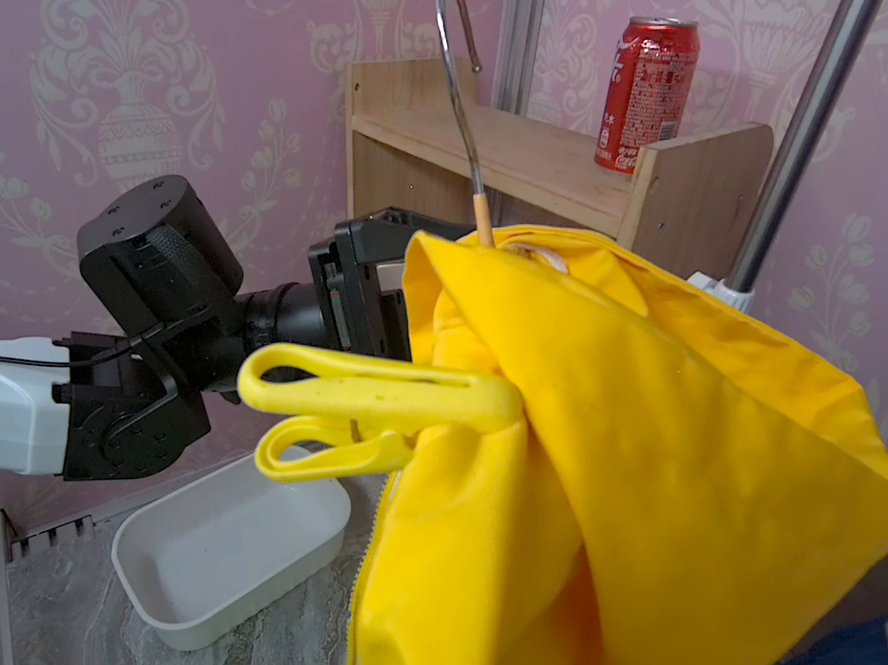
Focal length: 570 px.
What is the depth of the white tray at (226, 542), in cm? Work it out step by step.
Physical size ≈ 17.4 cm
Opposite edges: (194, 481), (274, 600)
Size in pixels = √((274 - 194)² + (600 - 481)²) = 143 px
Distance from the camera = focal length × physical size / size in pixels = 570 × 17.4 / 143 = 69.4 cm
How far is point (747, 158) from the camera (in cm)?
48.9
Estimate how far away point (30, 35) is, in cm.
50.3
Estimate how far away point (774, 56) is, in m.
0.528
